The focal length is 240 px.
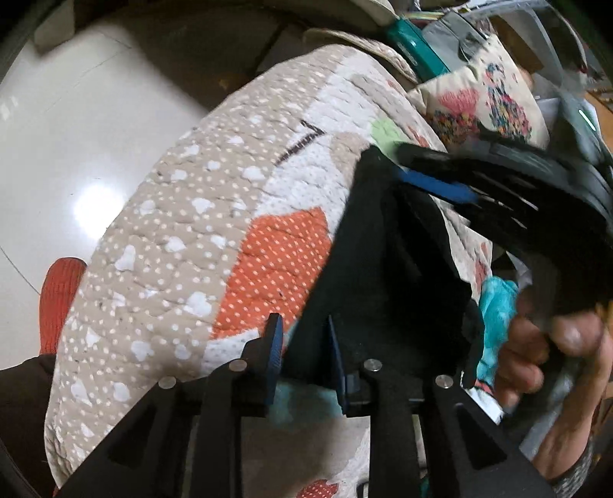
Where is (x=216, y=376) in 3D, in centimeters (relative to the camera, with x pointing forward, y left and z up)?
(6.9, 3.1, -4.0)

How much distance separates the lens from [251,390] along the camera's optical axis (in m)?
0.07

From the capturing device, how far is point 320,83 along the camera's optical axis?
210 millimetres

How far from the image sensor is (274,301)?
0.13 m

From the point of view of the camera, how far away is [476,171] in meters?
0.10

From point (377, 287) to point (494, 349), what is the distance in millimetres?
391

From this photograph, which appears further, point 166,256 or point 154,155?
point 154,155

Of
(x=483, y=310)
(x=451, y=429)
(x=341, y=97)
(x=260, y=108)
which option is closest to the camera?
(x=451, y=429)

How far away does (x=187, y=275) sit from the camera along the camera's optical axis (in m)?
0.12

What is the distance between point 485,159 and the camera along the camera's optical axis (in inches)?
3.34

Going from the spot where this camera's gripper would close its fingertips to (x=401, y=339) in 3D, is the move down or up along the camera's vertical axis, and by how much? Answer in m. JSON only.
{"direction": "down", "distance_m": 0.029}

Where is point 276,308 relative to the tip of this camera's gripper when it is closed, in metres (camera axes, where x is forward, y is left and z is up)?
(0.002, 0.016, 0.006)

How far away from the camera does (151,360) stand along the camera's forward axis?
3.71 inches

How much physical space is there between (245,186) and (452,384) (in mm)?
152

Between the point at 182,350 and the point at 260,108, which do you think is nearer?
the point at 182,350

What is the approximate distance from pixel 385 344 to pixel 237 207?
0.458 feet

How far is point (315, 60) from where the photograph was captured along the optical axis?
237 mm

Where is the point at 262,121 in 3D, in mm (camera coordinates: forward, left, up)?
(169, 36, 113)

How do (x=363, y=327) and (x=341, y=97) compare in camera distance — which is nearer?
(x=363, y=327)

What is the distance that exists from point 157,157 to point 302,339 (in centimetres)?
49.2

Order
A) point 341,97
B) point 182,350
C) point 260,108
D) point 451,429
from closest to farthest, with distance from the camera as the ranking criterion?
point 451,429 → point 182,350 → point 260,108 → point 341,97

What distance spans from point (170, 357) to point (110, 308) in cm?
4.7

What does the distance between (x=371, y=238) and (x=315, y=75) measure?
0.21m

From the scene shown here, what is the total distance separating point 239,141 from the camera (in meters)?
0.16

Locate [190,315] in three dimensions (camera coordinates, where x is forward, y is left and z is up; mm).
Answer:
(109, 60, -29)

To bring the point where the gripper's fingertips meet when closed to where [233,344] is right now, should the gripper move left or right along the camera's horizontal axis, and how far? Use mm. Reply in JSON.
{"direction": "left", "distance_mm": 37}

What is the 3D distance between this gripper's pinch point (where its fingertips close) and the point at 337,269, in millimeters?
41
